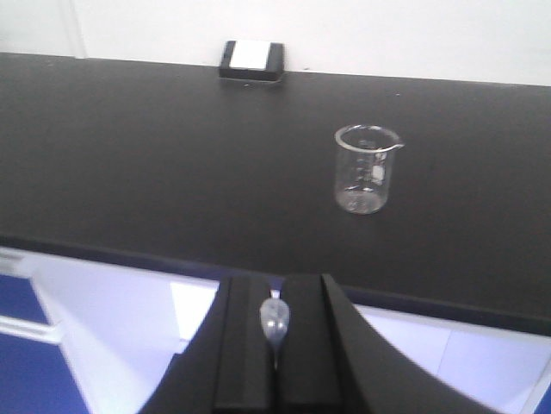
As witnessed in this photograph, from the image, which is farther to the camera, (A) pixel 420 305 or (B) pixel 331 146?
(B) pixel 331 146

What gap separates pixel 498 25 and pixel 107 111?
0.84m

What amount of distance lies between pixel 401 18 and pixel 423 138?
0.37 metres

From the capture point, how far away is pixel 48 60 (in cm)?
115.8

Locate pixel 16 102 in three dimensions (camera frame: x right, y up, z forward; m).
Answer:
(-0.543, 0.190, 0.899)

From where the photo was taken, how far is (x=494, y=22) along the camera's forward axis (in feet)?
3.03

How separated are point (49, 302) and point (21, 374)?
243 mm

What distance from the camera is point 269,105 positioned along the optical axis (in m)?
0.87

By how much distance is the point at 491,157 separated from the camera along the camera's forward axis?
0.68 m

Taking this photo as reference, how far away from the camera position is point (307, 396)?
3.07 inches

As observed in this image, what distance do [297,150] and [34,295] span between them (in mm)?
454

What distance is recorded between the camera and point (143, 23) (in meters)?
1.10

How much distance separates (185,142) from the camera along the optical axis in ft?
2.39

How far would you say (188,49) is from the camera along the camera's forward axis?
3.635ft

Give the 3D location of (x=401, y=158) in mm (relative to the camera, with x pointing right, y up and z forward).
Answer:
(200, 55, 675)

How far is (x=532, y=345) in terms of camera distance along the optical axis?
1.391 feet

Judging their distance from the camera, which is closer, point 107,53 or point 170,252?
point 170,252

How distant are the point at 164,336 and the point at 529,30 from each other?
43.25 inches

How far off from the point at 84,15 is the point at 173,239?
887 millimetres

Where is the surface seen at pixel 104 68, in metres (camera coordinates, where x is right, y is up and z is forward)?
(-0.437, 0.317, 1.093)

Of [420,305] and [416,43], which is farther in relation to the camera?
[416,43]

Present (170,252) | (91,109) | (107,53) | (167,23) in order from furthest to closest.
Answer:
1. (107,53)
2. (167,23)
3. (91,109)
4. (170,252)

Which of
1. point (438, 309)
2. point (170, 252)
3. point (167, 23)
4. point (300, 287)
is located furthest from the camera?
point (167, 23)
